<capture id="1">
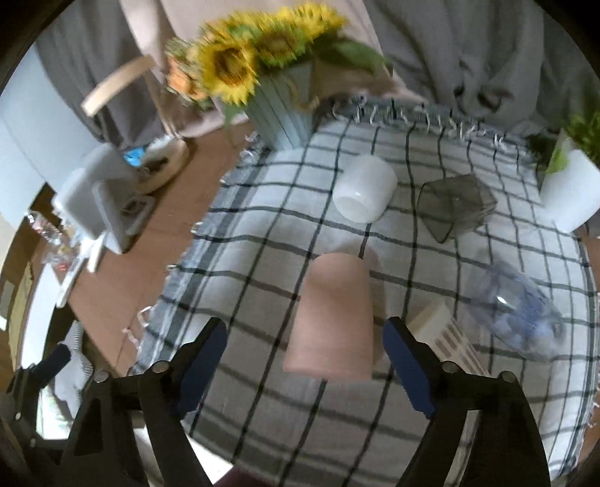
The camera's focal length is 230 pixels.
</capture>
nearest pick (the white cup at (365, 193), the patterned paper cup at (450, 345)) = The patterned paper cup.
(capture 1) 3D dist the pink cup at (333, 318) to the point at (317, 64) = 42.1 centimetres.
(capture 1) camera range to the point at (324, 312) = 17.7 centimetres.
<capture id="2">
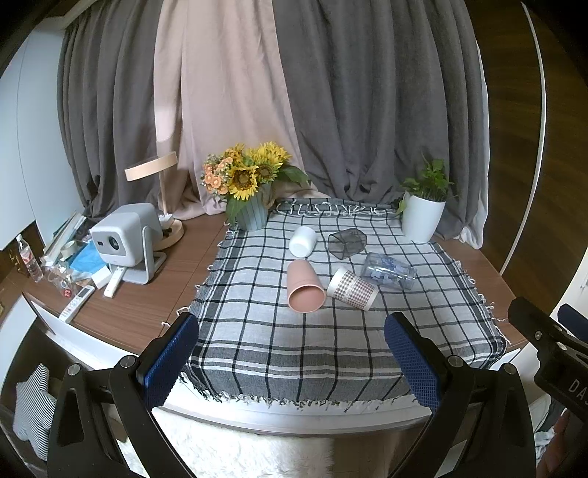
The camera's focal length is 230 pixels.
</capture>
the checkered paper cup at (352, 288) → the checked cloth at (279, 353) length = 18.7 centimetres.
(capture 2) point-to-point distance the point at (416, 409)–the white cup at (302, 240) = 59.2 centimetres.
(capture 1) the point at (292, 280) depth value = 26.2 centimetres.
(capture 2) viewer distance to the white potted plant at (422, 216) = 60.3 centimetres.
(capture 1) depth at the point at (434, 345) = 14.1 centimetres.
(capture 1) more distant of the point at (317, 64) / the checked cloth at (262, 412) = The point at (317, 64).
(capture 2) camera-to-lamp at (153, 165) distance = 51.2 centimetres.
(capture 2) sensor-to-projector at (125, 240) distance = 42.6 centimetres.
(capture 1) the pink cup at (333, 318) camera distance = 17.2 centimetres.
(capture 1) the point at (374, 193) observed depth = 23.9 centimetres.
